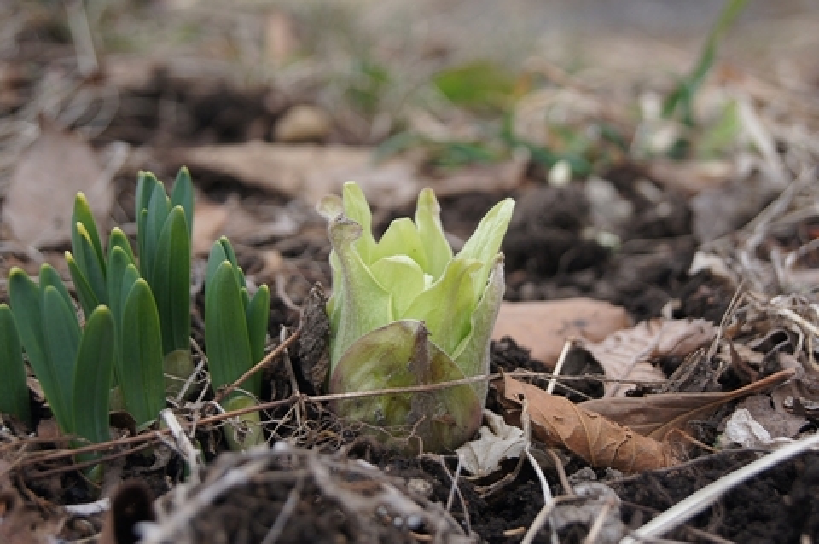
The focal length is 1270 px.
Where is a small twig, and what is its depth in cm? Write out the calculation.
Pixel: (256, 367)
Opposite edges: (214, 401), (299, 333)
Span in pixels = sqrt((299 - 214)^2 + (401 - 333)^2) = 109 px
True span: about 3.5 cm
Distance = focal length * true span / span in pixels = 1270 * 3.5 / 109 = 40.8 cm
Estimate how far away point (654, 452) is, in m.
0.41
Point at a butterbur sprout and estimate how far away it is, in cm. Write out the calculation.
Pixel: (412, 319)
Opposite edges: (418, 196), (422, 449)
Span in pixels = sqrt((422 - 418)^2 + (449 - 196)^2) = 253 px
True span: about 7.9 cm
Distance = focal length * true span / span in pixels = 1270 * 7.9 / 253 = 39.7 cm
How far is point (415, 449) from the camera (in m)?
0.41
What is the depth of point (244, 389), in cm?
41.3
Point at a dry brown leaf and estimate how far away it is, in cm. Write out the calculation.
Pixel: (673, 406)
Opposite edges: (584, 408), (794, 374)
Span in pixels = sqrt((794 - 584)^2 + (408 - 374)^2) = 213 px
True span: about 7.2 cm
Distance = focal length * true span / span in pixels = 1270 * 7.2 / 213 = 42.9 cm
